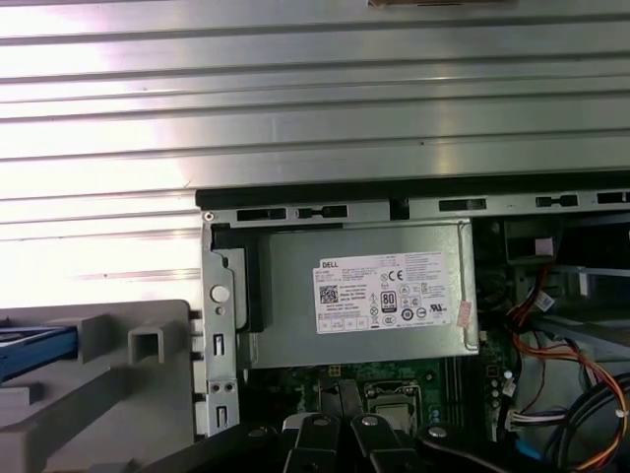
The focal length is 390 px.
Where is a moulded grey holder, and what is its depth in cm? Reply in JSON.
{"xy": [160, 340], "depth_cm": 33.0}
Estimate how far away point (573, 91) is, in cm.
39.2
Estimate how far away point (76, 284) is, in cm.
37.4
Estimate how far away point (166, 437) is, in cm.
36.5
